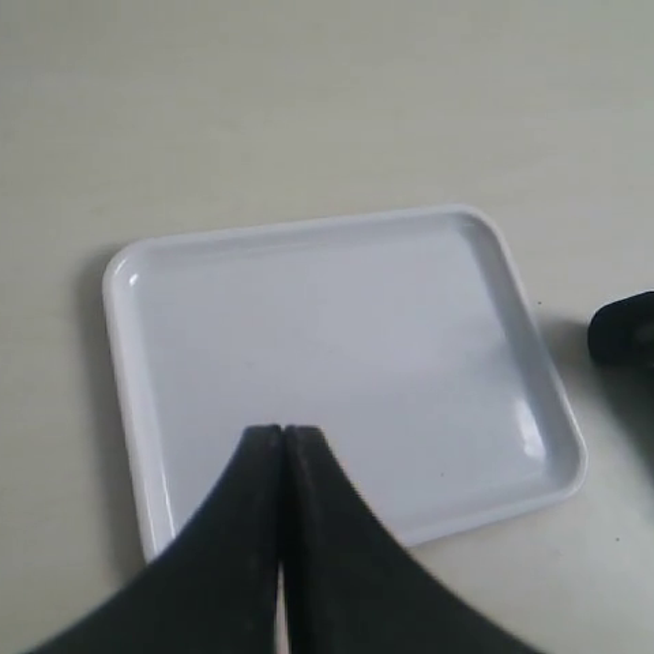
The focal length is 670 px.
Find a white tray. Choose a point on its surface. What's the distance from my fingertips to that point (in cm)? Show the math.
Where the fingertips would meet: pixel (291, 475), depth ~ 12.0 cm
White tray: pixel (380, 330), depth ~ 40.6 cm
Ahead = object depth - fingertip depth = 40.6 - 12.0 = 28.6 cm
Right of the fingertips ~ 5.8 cm
Down from the fingertips ~ -1.2 cm
Total distance = sqrt(ahead**2 + right**2 + down**2) = sqrt(28.6**2 + 5.8**2 + (-1.2)**2) = 29.2 cm
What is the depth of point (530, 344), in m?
0.43
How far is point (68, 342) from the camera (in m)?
0.36
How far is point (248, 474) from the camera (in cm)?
9.5
